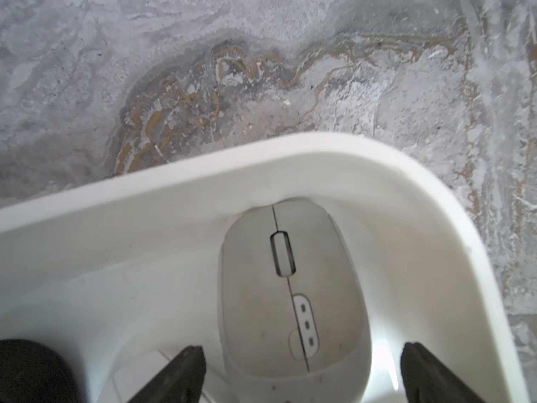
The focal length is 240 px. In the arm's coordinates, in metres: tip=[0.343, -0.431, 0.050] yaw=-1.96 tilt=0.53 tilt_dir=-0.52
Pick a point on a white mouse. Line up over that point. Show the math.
White mouse: pixel (293, 319)
Spot straight below the gripper: (303, 352)
Gap right in the image ≈ -0.004 m
Gap up in the image ≈ 0.013 m
Image right, in the arm's axes = (cos(yaw), sin(yaw)) = (cos(-1.96), sin(-1.96)) = (-0.379, -0.925)
Image up, in the arm's axes = (-sin(yaw), cos(yaw)) = (0.925, -0.379)
Move = gap right × image right + gap up × image up = -0.004 × (-0.379, -0.925) + 0.013 × (0.925, -0.379) = (0.014, -0.001) m
Goal = tip + move = (0.343, -0.431) + (0.014, -0.001) = (0.357, -0.432) m
Distance to move = √(0.014² + (-0.001)²) = 0.014 m
Lined up before the move (within 0.02 m)? 0.014 < 0.02, so yes
